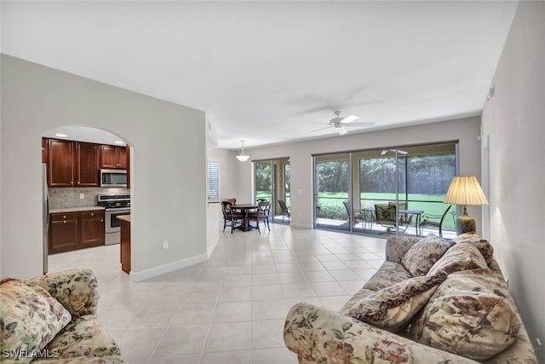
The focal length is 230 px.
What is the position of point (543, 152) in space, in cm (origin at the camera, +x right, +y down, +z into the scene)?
(144, -16, 124)

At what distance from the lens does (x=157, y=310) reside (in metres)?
2.53

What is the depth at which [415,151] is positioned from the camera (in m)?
5.50

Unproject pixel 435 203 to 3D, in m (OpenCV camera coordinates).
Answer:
(3.77, 0.49, 5.39)

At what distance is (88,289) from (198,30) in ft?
7.13

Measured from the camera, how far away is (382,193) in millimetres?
6047

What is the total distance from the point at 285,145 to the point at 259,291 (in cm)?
535

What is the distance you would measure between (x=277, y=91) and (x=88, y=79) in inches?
92.2

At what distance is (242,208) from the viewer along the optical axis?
6.37 meters

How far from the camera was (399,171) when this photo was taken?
5.75 metres

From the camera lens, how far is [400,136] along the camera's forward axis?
544cm

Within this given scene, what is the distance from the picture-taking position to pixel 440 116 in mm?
4566

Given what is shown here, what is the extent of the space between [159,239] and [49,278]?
194 centimetres

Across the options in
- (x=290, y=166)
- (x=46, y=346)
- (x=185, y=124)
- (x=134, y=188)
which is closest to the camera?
(x=46, y=346)

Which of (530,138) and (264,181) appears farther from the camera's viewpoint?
(264,181)

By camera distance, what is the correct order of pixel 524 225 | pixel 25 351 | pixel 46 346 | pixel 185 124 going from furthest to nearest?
pixel 185 124, pixel 524 225, pixel 46 346, pixel 25 351

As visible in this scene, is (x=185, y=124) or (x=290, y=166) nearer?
(x=185, y=124)

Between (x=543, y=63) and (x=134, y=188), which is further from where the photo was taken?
(x=134, y=188)

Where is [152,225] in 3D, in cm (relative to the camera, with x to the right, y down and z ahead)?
(-178, 64, 346)

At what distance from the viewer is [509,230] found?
79.0 inches

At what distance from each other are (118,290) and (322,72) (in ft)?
12.3

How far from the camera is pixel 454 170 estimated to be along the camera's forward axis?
505 centimetres

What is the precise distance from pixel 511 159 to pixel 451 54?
3.95 ft
